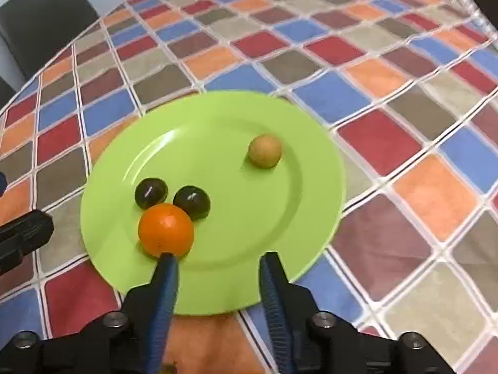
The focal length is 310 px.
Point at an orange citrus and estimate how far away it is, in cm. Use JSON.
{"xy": [164, 226], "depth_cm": 20.2}
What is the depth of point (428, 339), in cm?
15.0
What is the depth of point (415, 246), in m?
0.19
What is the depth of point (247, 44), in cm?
40.9
